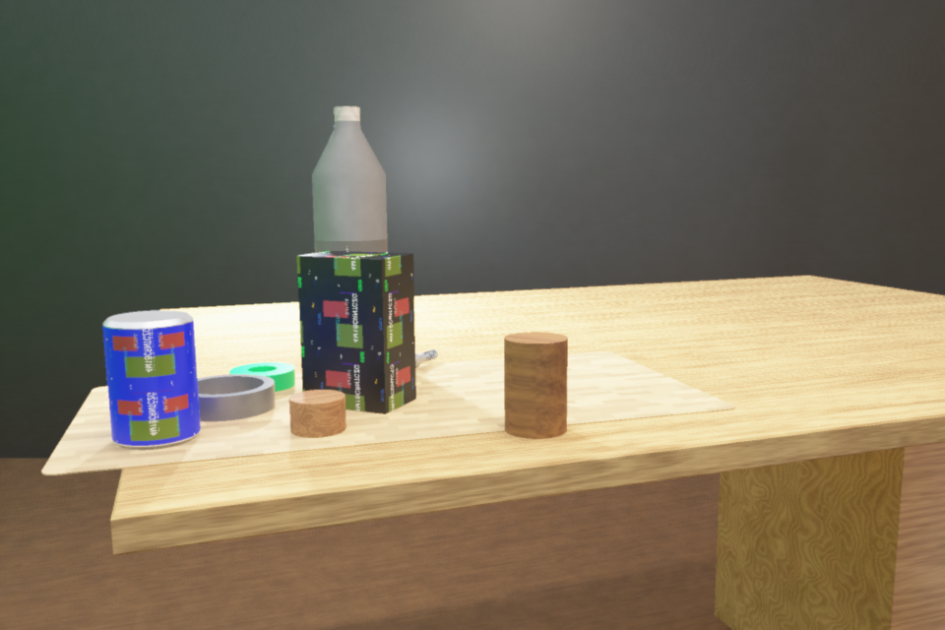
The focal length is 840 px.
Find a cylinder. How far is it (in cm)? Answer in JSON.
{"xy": [317, 413], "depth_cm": 73.9}
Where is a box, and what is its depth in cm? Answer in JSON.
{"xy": [358, 327], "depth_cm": 81.2}
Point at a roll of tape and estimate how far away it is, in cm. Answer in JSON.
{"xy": [234, 402], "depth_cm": 79.8}
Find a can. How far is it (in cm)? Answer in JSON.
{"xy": [152, 379], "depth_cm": 70.1}
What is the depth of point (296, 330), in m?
1.290
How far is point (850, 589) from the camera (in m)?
1.621
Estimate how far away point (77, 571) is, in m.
2.339
